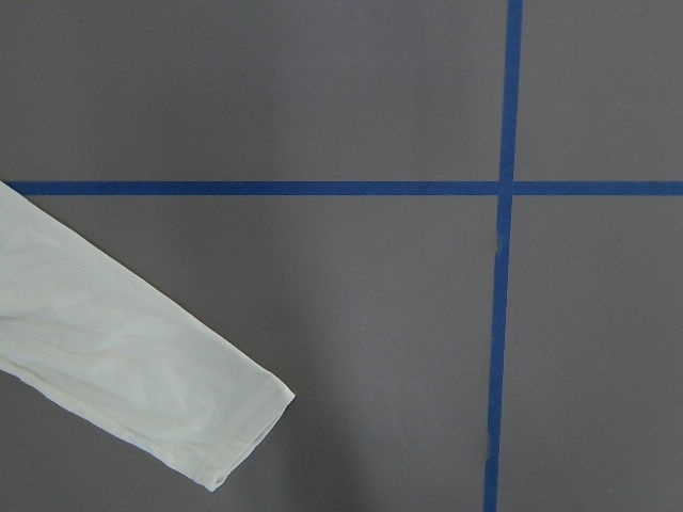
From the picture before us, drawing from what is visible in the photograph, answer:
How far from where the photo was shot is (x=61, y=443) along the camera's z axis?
37.6 centimetres

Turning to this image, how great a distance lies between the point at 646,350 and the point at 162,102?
38.9 centimetres

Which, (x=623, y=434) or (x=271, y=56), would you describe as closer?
(x=271, y=56)

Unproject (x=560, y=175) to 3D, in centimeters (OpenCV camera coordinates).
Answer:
(15.2, -5.5, 34.4)

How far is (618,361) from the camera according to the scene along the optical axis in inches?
14.27

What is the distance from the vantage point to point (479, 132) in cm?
34.1

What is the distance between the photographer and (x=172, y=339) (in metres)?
0.361

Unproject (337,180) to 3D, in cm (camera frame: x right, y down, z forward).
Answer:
(-0.4, -5.2, 34.6)

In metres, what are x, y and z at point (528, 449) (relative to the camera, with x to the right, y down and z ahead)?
(0.140, 0.147, 0.372)

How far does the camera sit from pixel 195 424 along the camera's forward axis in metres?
0.367

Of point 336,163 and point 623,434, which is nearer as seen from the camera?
point 336,163

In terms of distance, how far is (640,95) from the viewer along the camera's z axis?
336 mm

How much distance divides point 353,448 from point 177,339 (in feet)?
0.508

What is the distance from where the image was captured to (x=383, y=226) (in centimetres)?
35.0

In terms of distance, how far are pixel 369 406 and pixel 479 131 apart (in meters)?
0.214

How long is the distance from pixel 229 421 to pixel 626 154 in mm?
342

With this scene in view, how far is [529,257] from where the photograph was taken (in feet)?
1.156

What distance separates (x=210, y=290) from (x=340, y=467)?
16.7cm

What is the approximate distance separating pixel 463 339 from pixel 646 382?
0.140 meters

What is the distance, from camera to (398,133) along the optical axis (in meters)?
0.341
